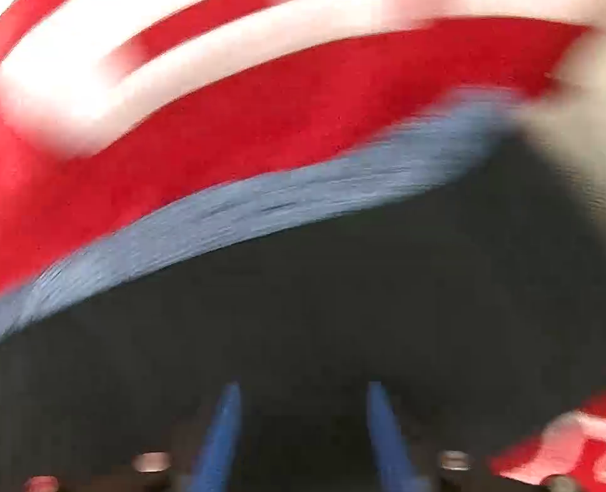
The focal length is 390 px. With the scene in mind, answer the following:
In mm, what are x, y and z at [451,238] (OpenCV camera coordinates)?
(83, -5, 204)

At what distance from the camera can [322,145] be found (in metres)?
0.225

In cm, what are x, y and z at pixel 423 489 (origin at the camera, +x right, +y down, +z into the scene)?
(2.5, 4.9, 6.4)

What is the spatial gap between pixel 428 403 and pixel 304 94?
167 millimetres

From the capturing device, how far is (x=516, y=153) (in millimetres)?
222

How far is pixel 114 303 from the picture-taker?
8.27 inches

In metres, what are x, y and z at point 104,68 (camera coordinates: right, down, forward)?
(-0.087, -0.081, 0.141)

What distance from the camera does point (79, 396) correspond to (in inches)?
7.46

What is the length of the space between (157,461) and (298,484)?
113mm

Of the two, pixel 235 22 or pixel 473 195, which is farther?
pixel 473 195

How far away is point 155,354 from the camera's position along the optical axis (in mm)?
192

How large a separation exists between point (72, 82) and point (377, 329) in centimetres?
19.1

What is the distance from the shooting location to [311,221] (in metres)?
0.219

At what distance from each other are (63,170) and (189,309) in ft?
0.357

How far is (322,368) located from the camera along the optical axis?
18.2 cm

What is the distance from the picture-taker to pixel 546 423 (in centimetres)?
15.7

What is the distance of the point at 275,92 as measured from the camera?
7.19 inches

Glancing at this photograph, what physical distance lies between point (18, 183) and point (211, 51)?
13.7 cm

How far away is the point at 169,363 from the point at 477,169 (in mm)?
213

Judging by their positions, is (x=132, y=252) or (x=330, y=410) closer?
(x=330, y=410)

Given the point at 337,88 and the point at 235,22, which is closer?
the point at 235,22
